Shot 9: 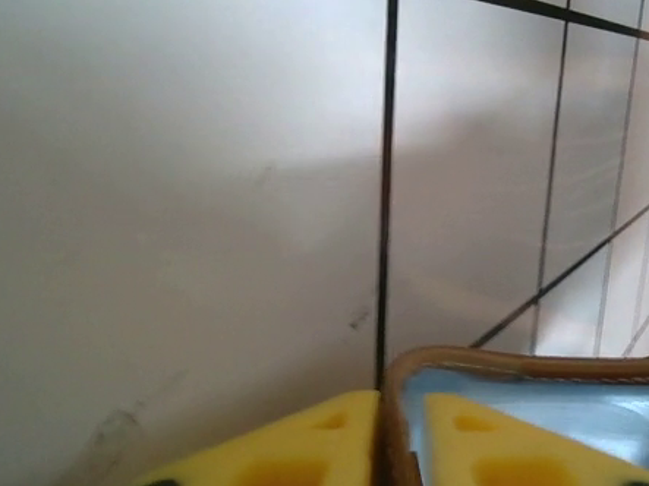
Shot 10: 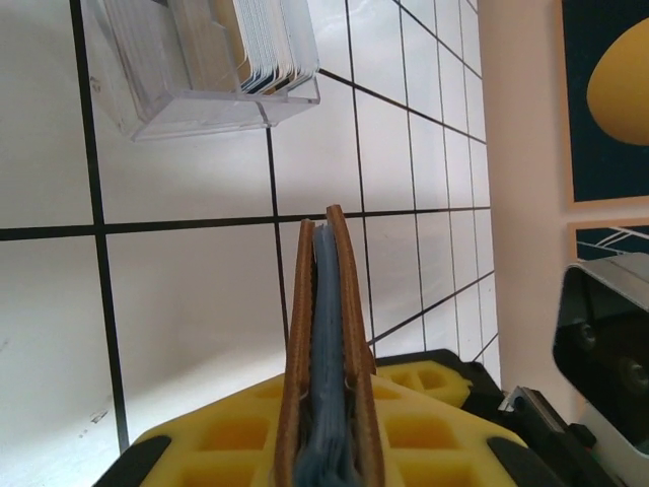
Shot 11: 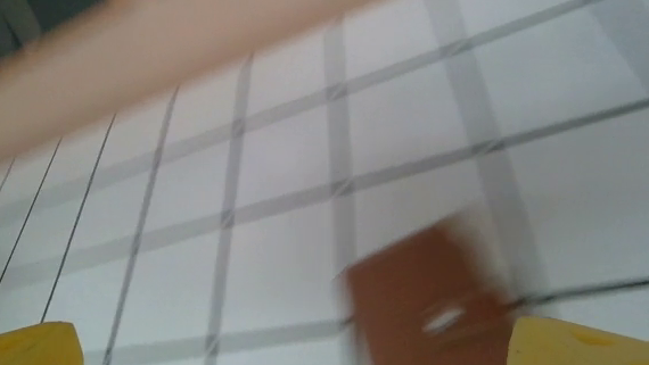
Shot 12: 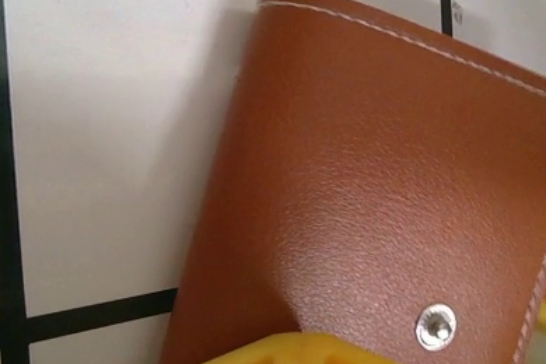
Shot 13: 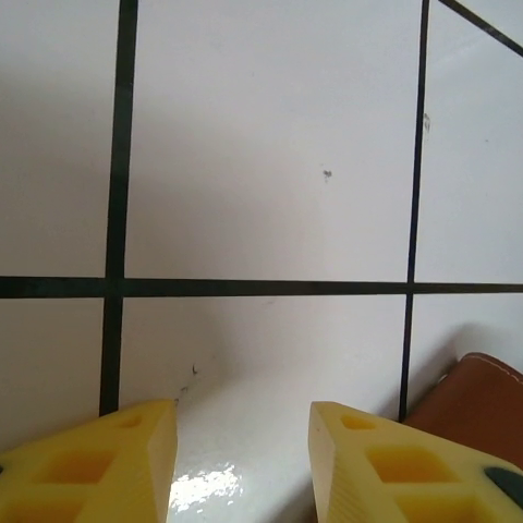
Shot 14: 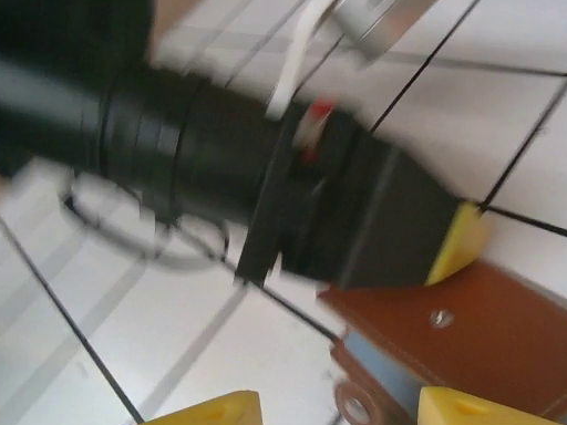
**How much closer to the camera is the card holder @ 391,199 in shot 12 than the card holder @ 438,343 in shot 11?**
11.7 centimetres.

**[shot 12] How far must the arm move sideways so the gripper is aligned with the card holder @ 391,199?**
Right by 1.7 centimetres.

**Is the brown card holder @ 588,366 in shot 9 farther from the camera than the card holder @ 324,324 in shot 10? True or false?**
True.

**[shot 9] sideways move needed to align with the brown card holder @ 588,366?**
Right by 3.8 centimetres.

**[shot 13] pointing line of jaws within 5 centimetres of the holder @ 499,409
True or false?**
False.

